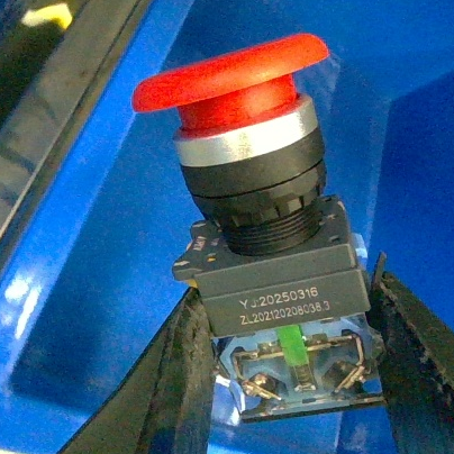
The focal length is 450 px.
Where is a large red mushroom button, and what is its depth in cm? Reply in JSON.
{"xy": [233, 84], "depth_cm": 7.6}
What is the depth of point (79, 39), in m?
0.370
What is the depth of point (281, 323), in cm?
8.8
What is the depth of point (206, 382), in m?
0.079
